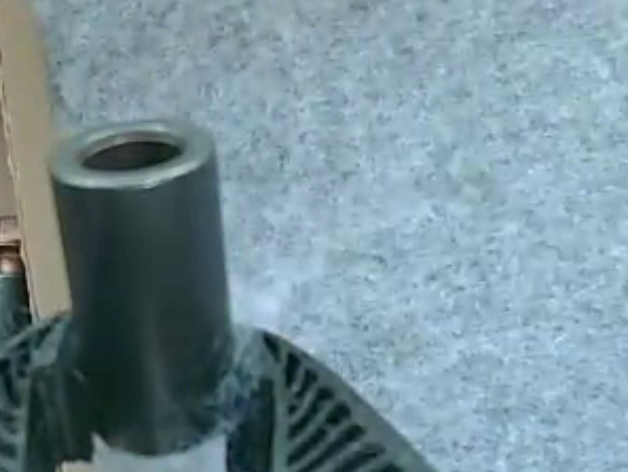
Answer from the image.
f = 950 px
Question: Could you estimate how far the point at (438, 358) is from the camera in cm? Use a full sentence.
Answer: The depth at the point at (438, 358) is 23.1cm.

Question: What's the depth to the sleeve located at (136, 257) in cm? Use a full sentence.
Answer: Along the camera's viewing axis, the sleeve located at (136, 257) is 9.8cm out.

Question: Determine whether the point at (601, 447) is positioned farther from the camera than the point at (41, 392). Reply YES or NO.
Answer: YES

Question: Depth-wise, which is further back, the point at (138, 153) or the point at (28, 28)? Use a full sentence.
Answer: Given the point at (138, 153) and the point at (28, 28), the farther one from the lens is the point at (28, 28).

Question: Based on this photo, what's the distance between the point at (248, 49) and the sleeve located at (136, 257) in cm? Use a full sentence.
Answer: The straight-line distance between the point at (248, 49) and the sleeve located at (136, 257) is 17.2cm.

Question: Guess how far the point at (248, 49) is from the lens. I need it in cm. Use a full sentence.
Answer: From where the picture was taken, the point at (248, 49) is about 26.2cm away.

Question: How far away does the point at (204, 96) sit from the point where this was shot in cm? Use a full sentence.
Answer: The depth of the point at (204, 96) is 25.8cm.

